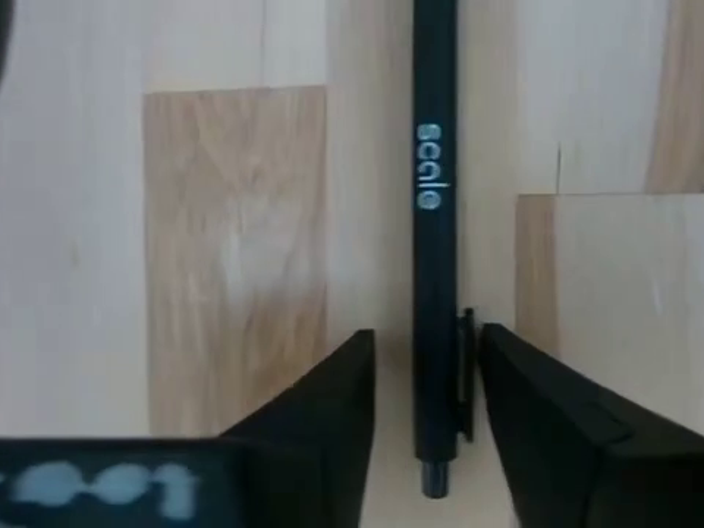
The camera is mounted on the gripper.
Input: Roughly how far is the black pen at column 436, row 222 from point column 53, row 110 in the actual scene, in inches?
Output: approximately 3.7 in
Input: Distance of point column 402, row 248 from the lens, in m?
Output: approximately 0.106 m
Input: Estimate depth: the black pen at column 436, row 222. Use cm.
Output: approximately 9.5 cm
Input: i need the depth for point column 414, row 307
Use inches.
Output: approximately 3.9 in
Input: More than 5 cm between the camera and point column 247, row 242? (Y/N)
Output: Y
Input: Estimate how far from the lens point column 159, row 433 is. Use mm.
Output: approximately 121 mm
